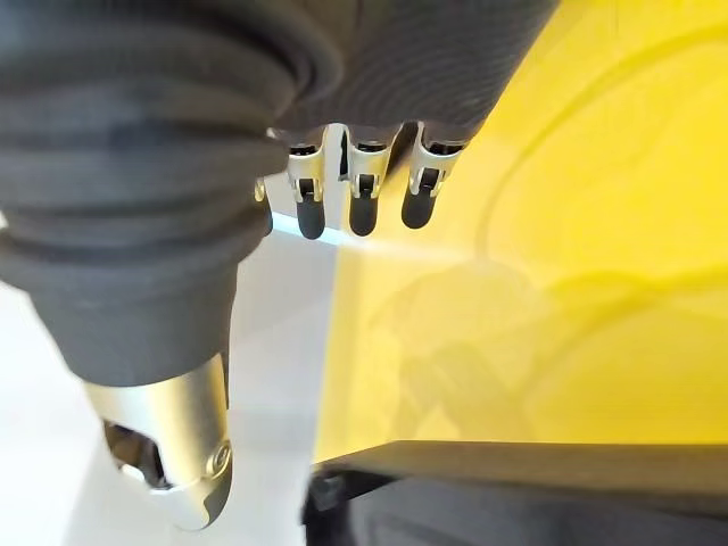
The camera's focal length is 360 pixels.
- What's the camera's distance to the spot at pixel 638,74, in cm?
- about 15.9 centimetres
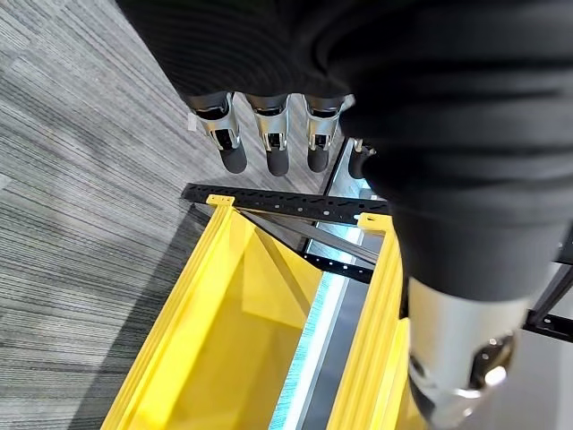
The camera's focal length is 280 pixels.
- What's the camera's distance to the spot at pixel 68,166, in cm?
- about 48.9 centimetres
